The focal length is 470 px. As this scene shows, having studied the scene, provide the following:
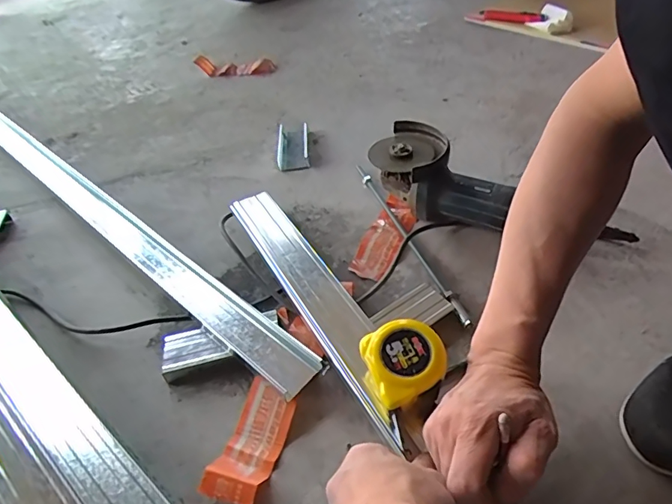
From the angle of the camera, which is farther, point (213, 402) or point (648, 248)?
point (648, 248)

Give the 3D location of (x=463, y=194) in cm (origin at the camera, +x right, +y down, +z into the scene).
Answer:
(15.9, -7.2, 57.7)

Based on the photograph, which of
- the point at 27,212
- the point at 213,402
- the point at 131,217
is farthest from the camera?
the point at 27,212

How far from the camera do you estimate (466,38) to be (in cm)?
107.6

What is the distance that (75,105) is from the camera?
3.190 ft

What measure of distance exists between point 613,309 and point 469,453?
297 millimetres

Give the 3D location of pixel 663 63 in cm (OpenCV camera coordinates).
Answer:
(12.9, -7.4, 17.8)

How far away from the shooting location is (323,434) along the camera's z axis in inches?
17.28

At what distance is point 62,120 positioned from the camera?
0.923 m

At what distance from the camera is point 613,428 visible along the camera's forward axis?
39.5 cm

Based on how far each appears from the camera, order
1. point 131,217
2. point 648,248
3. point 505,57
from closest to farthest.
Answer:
point 648,248, point 131,217, point 505,57

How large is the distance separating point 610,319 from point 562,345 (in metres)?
0.065

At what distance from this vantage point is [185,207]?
72.1 centimetres

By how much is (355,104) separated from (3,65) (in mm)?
844

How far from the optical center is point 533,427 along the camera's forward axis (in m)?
0.312

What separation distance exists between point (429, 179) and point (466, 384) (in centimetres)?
28.7

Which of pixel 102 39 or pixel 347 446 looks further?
pixel 102 39

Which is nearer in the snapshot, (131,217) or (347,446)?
(347,446)

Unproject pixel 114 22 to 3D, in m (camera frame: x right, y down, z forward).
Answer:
(-0.583, -0.608, 1.302)

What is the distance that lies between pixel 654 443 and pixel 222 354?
0.398m

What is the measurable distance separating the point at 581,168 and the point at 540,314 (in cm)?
12.5

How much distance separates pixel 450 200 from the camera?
1.914ft

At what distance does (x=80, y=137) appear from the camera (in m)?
0.882
